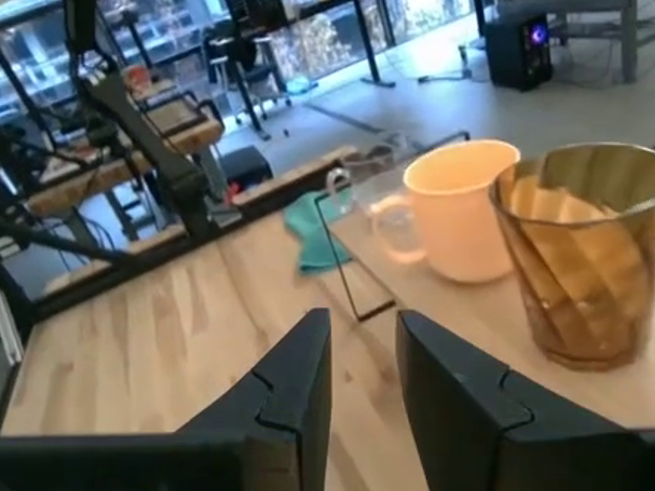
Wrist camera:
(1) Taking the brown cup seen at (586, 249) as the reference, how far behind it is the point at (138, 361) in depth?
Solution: 46.2 centimeters
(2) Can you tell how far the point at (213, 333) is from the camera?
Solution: 70.2 centimeters
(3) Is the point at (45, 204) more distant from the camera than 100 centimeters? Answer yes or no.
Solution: yes
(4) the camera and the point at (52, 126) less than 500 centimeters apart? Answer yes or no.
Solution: yes
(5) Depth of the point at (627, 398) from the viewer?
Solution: 26.3 centimeters
